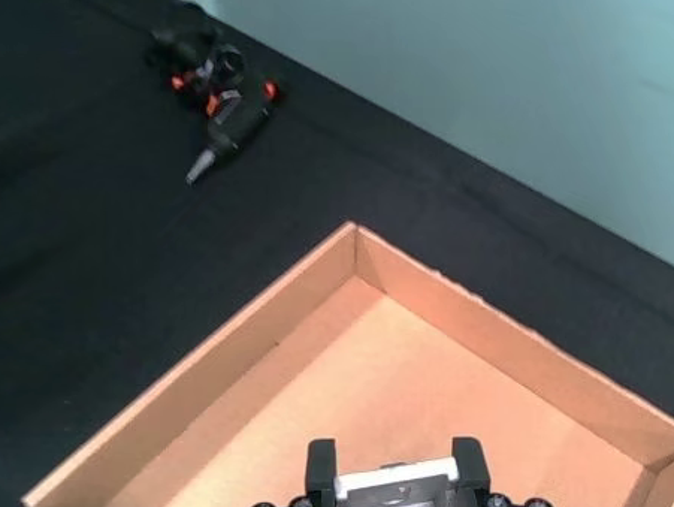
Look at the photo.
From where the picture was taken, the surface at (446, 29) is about 71 cm away.
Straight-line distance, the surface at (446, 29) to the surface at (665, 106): 27 cm.
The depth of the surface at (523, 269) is 36 cm.
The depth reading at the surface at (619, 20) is 56 cm.
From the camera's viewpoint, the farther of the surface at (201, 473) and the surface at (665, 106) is the surface at (665, 106).
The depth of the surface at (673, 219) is 64 cm.
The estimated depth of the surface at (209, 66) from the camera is 42 cm.
